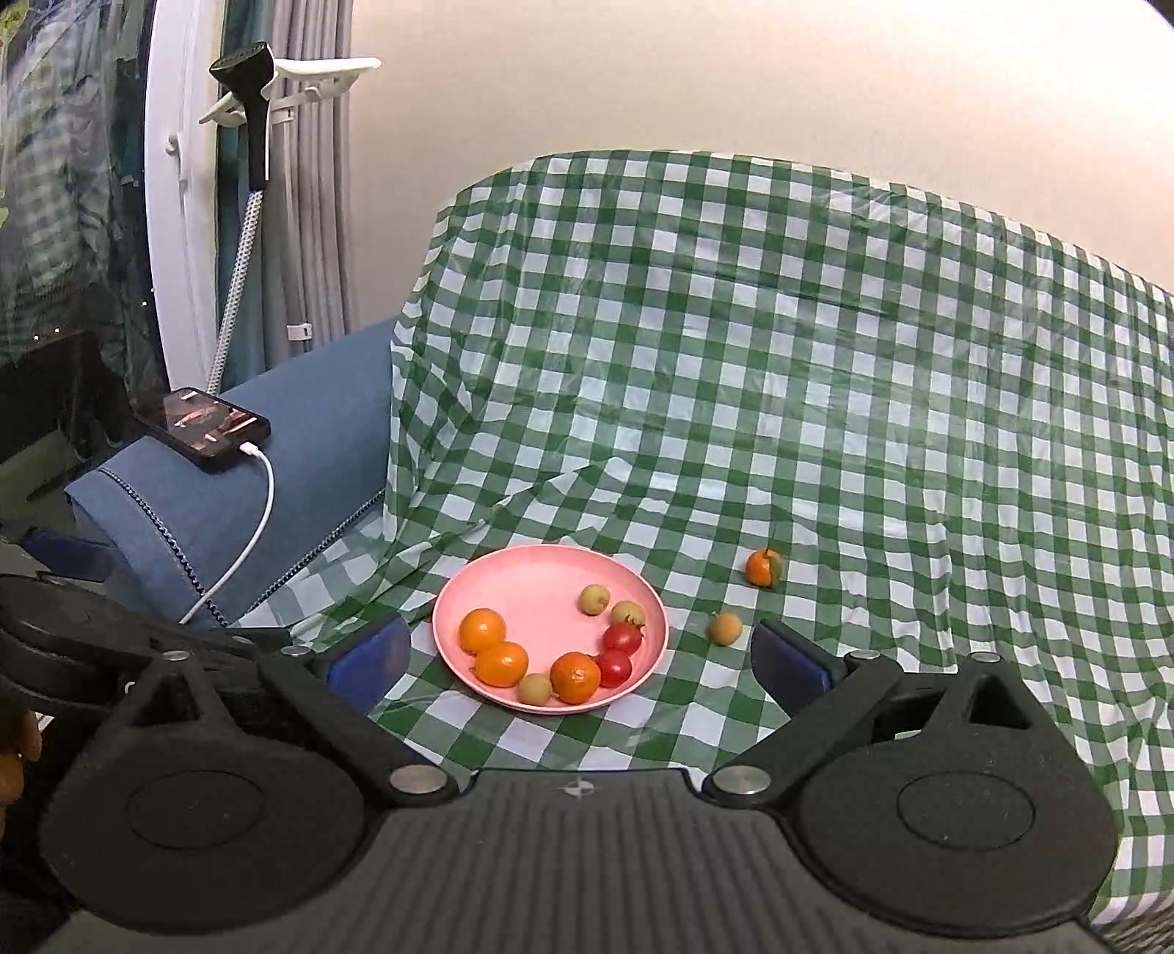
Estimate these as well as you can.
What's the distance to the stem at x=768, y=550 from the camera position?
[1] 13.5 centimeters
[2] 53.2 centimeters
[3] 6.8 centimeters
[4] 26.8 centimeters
[2] 53.2 centimeters
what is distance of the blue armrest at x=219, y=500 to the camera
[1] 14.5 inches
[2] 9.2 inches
[1] 14.5 inches
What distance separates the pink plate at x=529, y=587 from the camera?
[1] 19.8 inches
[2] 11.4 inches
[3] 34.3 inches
[1] 19.8 inches
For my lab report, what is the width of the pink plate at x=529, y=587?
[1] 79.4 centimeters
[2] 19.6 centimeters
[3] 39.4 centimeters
[2] 19.6 centimeters
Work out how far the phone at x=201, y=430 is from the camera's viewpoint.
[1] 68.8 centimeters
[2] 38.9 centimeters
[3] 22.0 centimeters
[2] 38.9 centimeters
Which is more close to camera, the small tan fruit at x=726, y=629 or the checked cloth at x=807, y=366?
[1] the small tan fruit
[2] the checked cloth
[1] the small tan fruit
